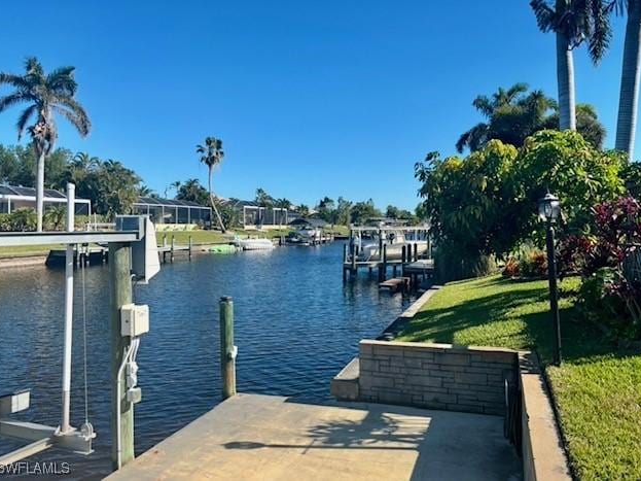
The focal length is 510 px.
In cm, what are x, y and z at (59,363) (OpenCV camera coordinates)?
(-653, 306, 1282)

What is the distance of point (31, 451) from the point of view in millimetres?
4433

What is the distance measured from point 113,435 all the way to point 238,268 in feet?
112

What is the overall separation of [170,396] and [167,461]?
4908mm

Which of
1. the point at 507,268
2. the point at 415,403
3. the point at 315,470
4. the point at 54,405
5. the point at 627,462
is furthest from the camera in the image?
the point at 507,268

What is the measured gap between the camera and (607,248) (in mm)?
7955

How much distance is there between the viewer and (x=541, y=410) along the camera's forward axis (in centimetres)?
479

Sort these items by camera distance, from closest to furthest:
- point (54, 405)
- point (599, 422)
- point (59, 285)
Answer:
point (599, 422) < point (54, 405) < point (59, 285)

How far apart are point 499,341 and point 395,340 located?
192 cm

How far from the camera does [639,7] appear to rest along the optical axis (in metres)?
16.7

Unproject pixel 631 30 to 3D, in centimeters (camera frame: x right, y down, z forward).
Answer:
(1031, -696, 1697)

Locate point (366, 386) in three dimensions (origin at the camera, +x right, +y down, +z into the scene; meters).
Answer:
(0.67, 2.12, 7.43)

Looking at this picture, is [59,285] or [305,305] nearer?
[305,305]

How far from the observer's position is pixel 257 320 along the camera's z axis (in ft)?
60.5

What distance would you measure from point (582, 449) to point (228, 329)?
220 inches

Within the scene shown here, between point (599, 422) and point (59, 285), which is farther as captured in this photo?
point (59, 285)

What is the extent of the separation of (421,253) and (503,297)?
3297 centimetres

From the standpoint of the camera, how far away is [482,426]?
20.6 feet

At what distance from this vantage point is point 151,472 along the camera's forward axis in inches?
211

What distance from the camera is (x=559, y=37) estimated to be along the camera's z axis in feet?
64.7

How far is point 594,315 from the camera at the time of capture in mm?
7300

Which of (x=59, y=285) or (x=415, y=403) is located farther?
(x=59, y=285)

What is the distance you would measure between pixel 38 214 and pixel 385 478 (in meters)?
39.4
